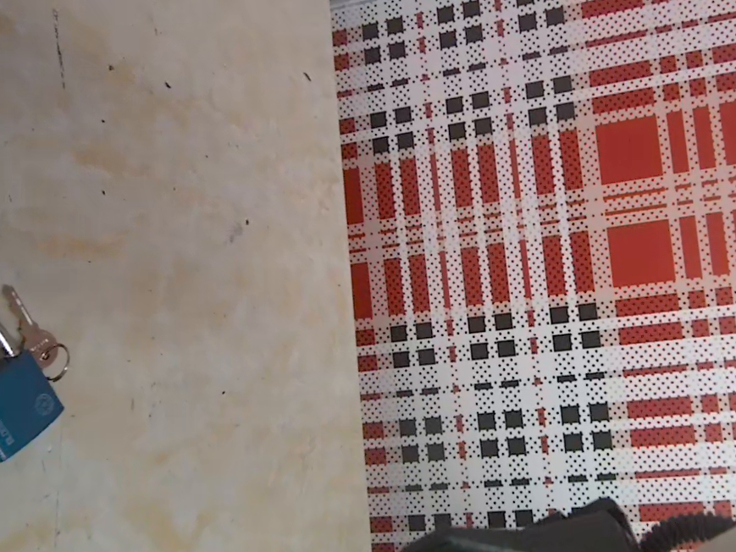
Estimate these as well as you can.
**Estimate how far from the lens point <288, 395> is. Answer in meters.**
about 0.542m

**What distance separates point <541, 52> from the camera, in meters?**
about 0.663m

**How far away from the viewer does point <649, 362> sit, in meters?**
about 0.598m

